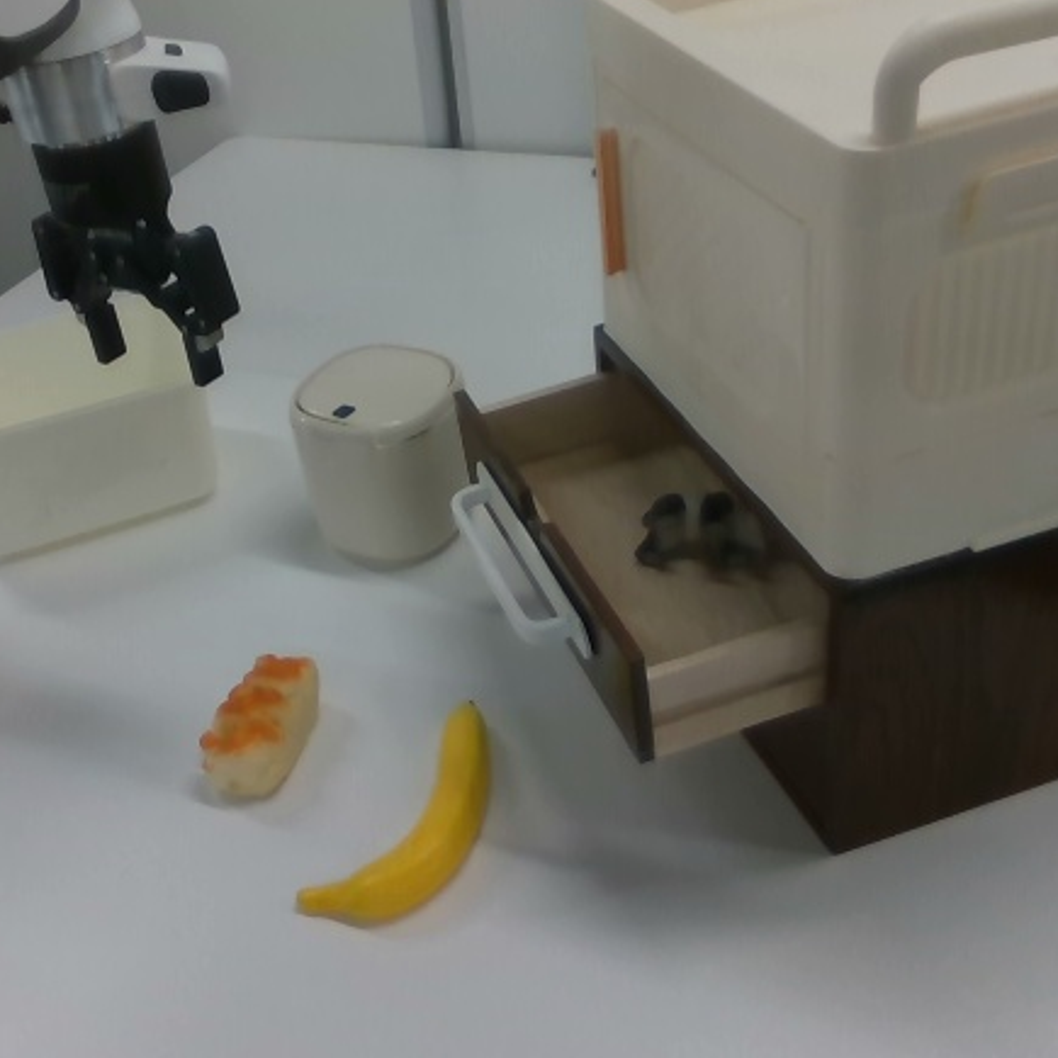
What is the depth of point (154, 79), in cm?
84.7
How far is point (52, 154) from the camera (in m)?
0.878
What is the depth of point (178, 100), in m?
0.857
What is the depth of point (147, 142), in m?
0.879
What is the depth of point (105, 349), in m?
0.989
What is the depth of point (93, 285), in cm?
94.7
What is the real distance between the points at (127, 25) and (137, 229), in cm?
12.0
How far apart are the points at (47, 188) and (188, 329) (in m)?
0.118
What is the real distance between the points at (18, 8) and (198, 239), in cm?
17.8
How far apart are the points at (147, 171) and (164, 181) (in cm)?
1.9
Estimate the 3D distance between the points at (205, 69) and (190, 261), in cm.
11.1
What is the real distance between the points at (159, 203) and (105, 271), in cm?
6.7
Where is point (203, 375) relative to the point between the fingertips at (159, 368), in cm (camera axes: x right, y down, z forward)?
3.4, 0.7, -3.7
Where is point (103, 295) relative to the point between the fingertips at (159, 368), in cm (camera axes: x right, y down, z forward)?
-3.9, -4.9, 0.9
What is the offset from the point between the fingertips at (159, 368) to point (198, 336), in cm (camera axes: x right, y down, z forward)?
3.3, -1.6, -5.3
